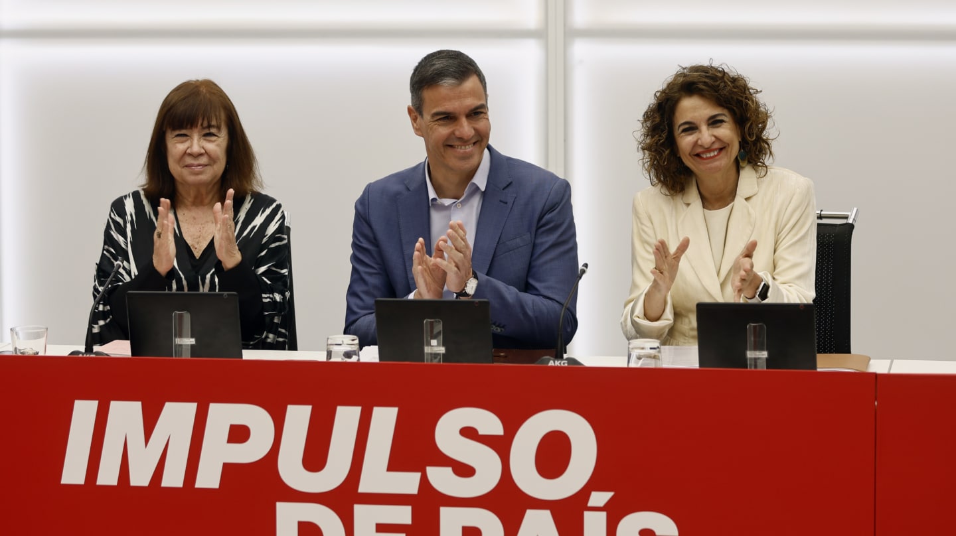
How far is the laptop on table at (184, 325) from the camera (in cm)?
416.0
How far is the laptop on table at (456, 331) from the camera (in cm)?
389.1
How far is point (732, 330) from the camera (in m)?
3.705
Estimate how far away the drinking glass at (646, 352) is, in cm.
387.9
